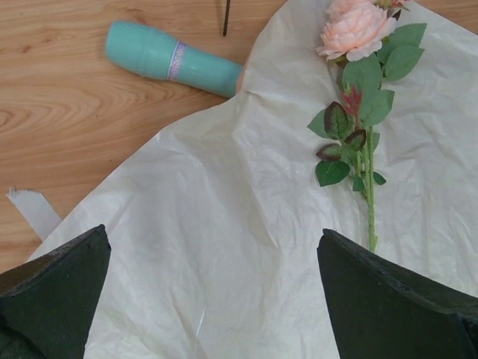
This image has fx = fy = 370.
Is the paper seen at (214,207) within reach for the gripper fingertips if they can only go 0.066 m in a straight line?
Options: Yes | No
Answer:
No
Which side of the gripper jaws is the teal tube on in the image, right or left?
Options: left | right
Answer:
left
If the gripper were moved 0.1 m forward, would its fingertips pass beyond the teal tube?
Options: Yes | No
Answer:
No
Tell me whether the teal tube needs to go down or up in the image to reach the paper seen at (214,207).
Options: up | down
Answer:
down
